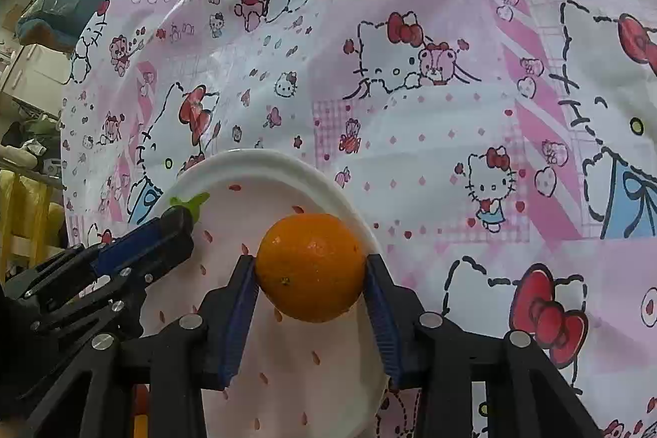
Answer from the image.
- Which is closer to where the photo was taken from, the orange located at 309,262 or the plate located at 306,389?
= orange
